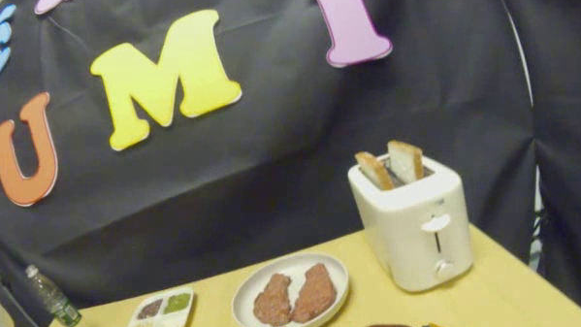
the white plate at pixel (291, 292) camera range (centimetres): 46.9
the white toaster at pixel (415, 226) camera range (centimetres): 33.7
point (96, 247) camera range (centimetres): 70.7
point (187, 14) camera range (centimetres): 67.7
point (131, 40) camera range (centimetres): 67.2
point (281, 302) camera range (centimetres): 43.9
